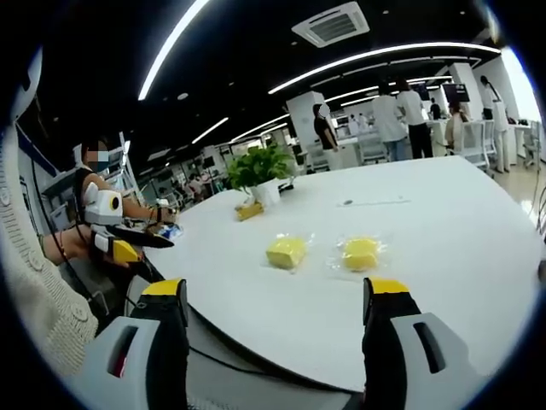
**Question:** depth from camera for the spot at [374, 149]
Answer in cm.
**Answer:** 284.8 cm.

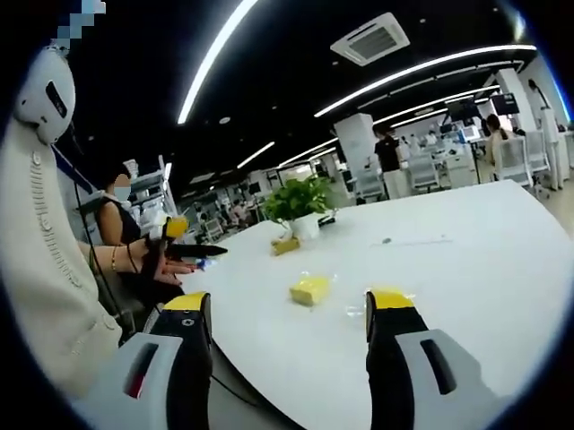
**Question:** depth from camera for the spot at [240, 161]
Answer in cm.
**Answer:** 540.9 cm.

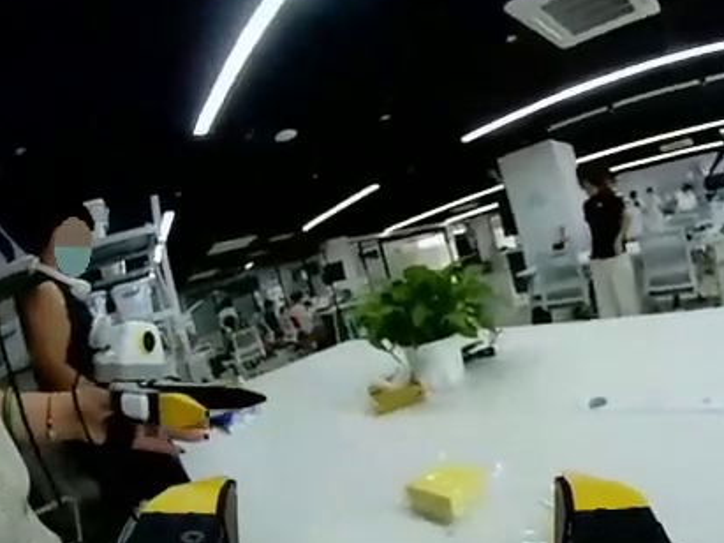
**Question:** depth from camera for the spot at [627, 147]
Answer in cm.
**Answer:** 464.6 cm.

